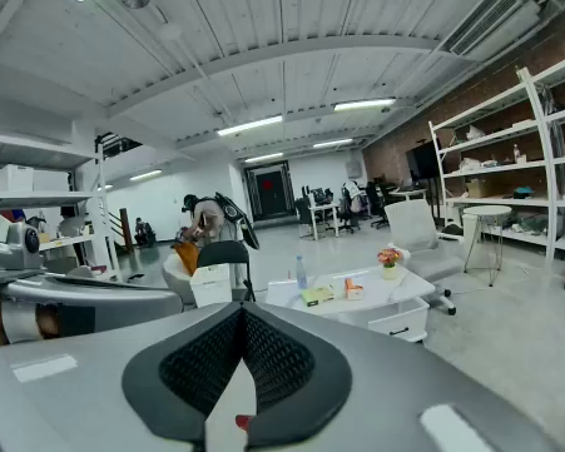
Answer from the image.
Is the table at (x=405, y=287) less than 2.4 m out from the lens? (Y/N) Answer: Y
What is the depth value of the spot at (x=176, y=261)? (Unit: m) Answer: 2.24 m
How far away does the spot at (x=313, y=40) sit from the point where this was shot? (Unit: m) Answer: 1.68 m
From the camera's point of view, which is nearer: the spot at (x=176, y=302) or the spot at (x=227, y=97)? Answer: the spot at (x=176, y=302)
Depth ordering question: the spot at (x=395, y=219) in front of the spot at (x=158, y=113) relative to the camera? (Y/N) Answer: Y
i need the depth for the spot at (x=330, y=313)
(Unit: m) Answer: 0.98 m
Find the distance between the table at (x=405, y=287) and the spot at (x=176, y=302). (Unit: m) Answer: 1.31 m
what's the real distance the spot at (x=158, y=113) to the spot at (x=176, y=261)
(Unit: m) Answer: 2.52 m
